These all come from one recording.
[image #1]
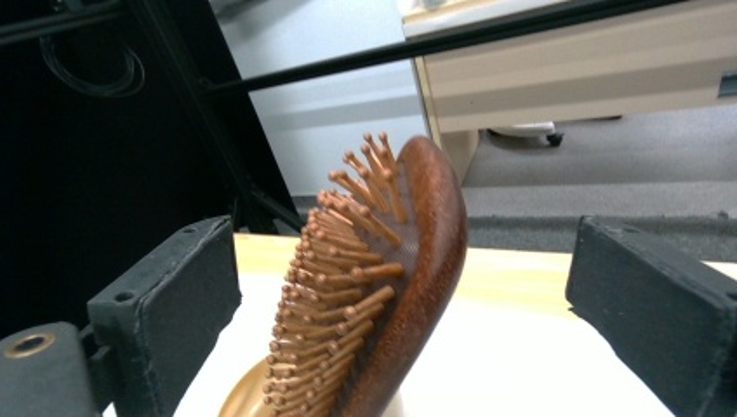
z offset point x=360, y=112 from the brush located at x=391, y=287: 1.3 m.
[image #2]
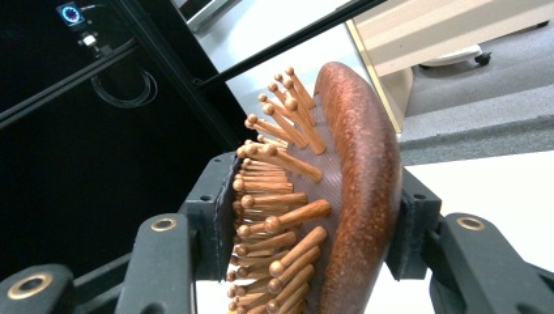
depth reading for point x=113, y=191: 1.2 m.
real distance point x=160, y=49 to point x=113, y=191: 0.7 m.
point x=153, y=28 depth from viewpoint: 1.2 m.
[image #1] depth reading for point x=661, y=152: 1.4 m.
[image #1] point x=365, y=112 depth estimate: 1.4 m.
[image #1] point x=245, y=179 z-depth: 1.5 m.
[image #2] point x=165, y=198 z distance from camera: 1.4 m.
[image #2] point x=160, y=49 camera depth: 1.3 m.
